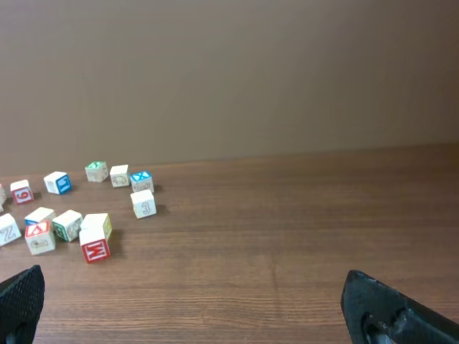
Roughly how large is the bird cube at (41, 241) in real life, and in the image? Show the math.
Actual size: about 3.8 cm
Edges: (36, 224), (45, 251)
Apparent size = sqrt((45 - 36)^2 + (251 - 224)^2) = 28 px
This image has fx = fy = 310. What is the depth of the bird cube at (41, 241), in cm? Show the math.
Distance = focal length * actual size / apparent size = 310 * 3.8 / 28 = 42.1 cm
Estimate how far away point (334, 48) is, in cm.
53.5
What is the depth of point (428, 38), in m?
0.524
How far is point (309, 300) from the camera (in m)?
0.304
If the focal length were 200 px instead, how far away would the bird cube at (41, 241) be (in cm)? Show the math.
Distance = focal length * actual size / apparent size = 200 * 3.8 / 28 = 27.1 cm
